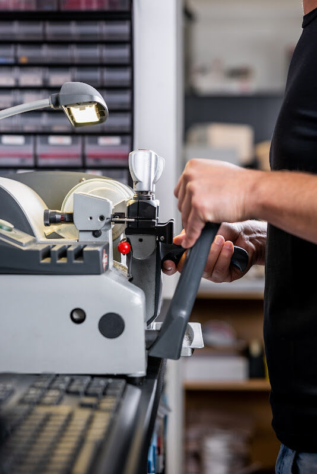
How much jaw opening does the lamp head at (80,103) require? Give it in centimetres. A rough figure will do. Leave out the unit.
6
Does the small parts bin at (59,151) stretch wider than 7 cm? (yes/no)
yes
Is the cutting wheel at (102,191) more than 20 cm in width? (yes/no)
no
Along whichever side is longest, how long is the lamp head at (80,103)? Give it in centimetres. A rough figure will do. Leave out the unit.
9
